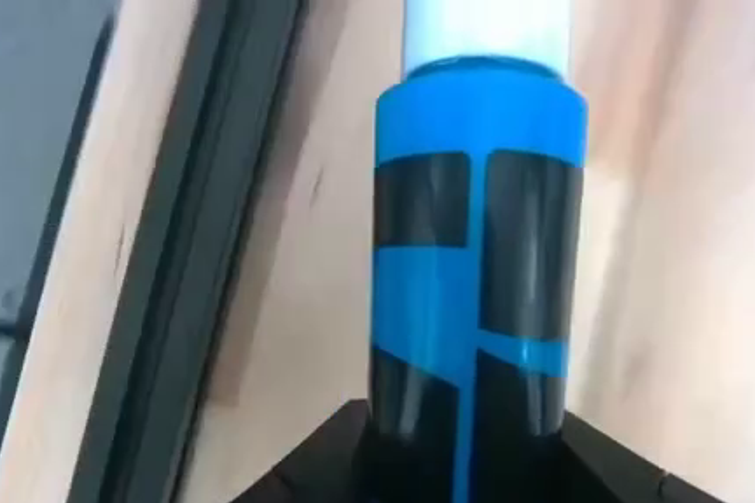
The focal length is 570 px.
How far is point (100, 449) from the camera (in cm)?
12.1
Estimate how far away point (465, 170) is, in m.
0.079
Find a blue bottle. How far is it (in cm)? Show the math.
Pixel: (483, 112)
Edge pixels: (372, 297), (568, 304)
Size in pixels = √((568 − 372)² + (304 − 297)²) = 196 px
True size ≈ 2.9 cm
Distance = focal length × true size / size in pixels = 570 × 2.9 / 196 = 8.4 cm
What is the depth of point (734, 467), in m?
0.150
